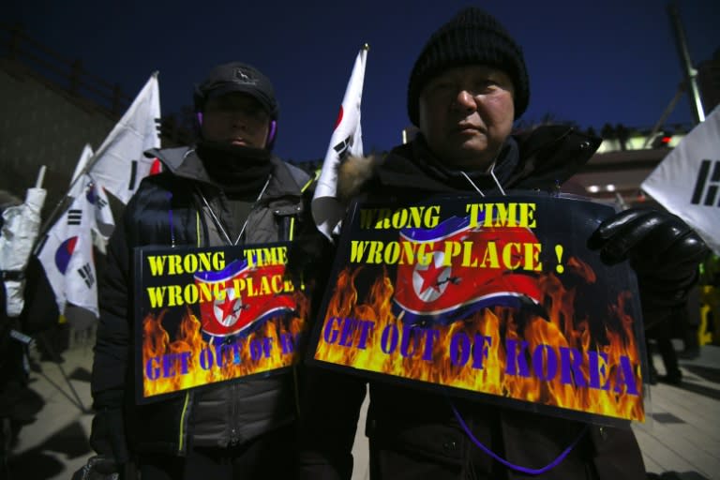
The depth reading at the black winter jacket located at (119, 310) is 0.889 meters.
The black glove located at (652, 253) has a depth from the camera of 0.558 meters.
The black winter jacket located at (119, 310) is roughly 0.442 meters across.
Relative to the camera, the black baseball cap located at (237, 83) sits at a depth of 0.946 meters.
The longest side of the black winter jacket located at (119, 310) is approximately 0.646 meters.
